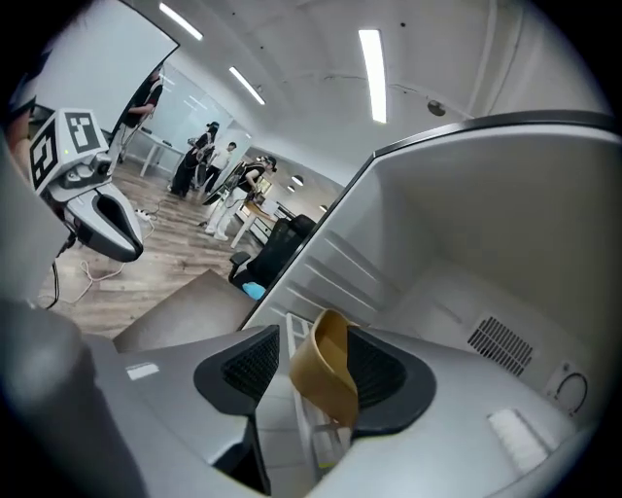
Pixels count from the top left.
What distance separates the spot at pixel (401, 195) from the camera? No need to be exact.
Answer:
It's about 17 centimetres away.
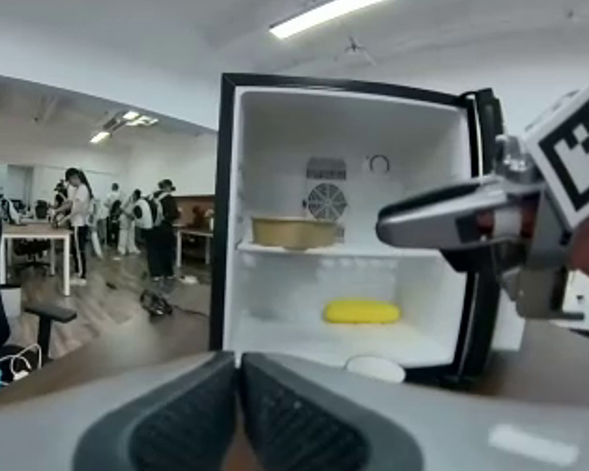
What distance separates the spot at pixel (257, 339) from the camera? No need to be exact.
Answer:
It's about 49 centimetres away.
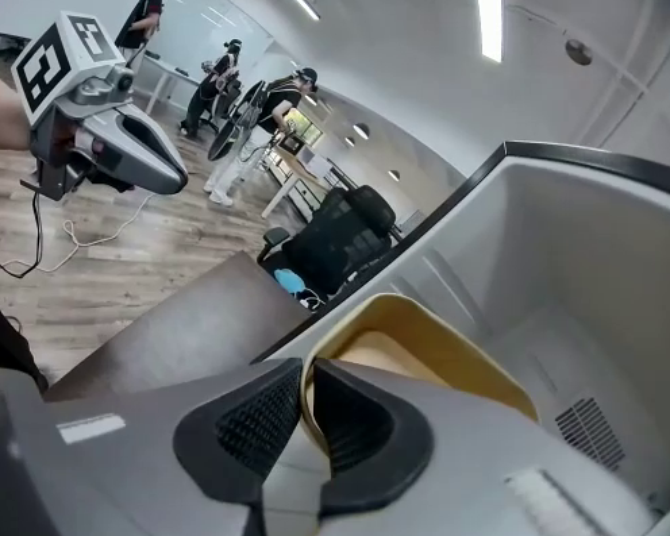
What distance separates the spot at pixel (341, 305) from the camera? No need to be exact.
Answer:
It's about 23 centimetres away.
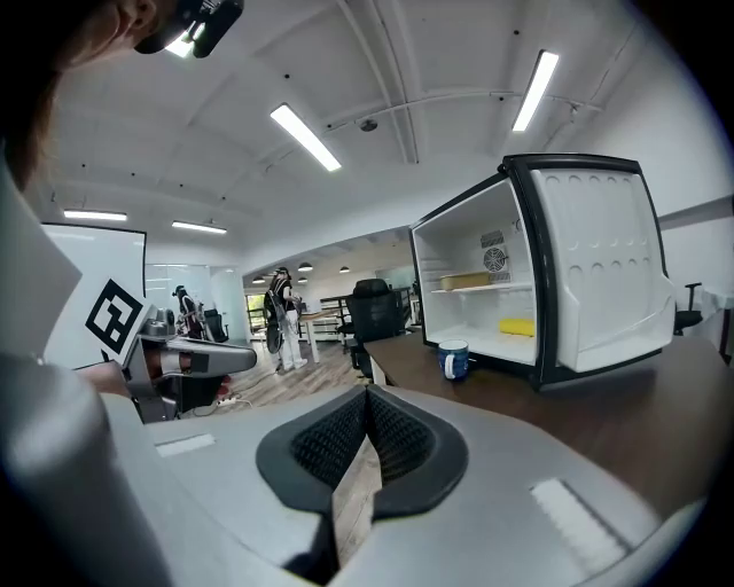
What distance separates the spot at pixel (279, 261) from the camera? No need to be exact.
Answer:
It's about 396 centimetres away.
